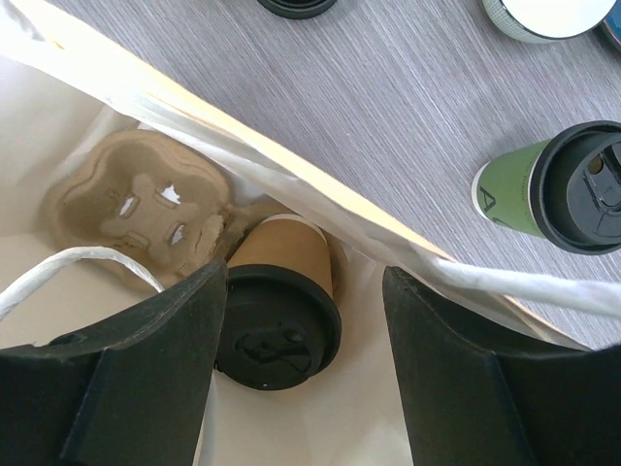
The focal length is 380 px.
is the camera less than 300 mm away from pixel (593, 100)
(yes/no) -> No.
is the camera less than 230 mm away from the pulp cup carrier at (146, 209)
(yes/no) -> No.
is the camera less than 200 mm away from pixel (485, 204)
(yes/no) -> No.
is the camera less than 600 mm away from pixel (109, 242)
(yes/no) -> Yes.
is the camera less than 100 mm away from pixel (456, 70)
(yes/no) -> No.
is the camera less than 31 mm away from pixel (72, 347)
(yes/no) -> No.
